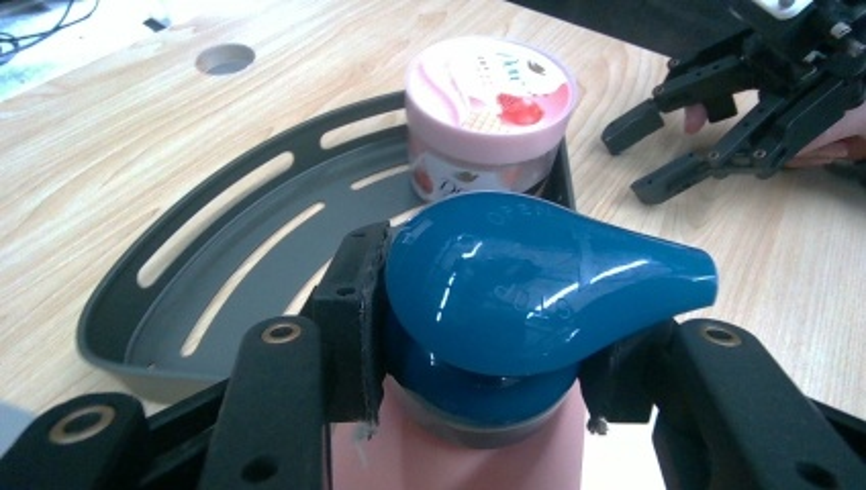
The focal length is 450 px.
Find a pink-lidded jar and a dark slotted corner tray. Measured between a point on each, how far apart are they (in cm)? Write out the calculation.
Pink-lidded jar: at (491, 90), depth ≈ 24.3 cm
Dark slotted corner tray: at (139, 319), depth ≈ 22.7 cm
Gap across the image ≈ 22.0 cm
Depth gap = 24.3 - 22.7 = 1.6 cm
Distance = √(gap across the image² + depth gap²) = √(22.0² + 1.6²) = 22.1 cm
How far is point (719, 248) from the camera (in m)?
0.275
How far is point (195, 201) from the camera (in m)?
0.238
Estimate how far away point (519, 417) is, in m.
0.083
